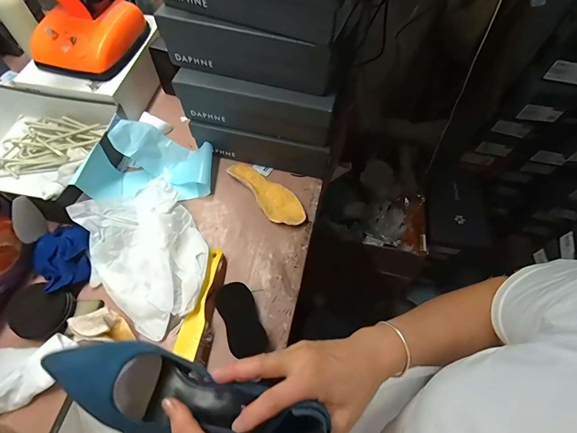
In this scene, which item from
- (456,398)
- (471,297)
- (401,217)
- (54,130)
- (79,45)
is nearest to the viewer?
(456,398)

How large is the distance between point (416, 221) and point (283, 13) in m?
0.75

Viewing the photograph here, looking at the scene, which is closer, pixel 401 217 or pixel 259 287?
pixel 259 287

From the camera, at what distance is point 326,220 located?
3.304ft

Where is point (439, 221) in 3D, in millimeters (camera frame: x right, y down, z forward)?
(506, 18, 1080)

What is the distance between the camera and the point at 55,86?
69.1 cm

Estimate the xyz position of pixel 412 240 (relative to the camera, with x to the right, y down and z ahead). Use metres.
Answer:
(0.385, 0.076, 1.003)

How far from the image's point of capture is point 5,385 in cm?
48.1

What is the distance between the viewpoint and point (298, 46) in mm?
504

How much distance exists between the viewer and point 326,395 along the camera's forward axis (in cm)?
28.0

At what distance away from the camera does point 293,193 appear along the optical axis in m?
0.68

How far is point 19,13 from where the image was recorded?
76.4 cm

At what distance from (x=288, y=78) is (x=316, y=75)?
0.161 ft

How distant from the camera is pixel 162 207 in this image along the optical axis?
0.63 meters

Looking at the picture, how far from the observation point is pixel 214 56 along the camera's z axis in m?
0.56

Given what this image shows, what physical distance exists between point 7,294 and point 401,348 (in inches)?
25.62

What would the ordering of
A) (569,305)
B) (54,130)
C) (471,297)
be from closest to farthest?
1. (569,305)
2. (471,297)
3. (54,130)

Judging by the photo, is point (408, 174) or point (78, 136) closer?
point (78, 136)

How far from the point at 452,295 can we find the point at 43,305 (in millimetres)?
627

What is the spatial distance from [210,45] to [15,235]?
46.7 centimetres

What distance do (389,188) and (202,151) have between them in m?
0.68

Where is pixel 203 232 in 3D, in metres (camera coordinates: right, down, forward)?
(-0.170, 0.032, 0.647)

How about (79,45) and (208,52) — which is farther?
(79,45)
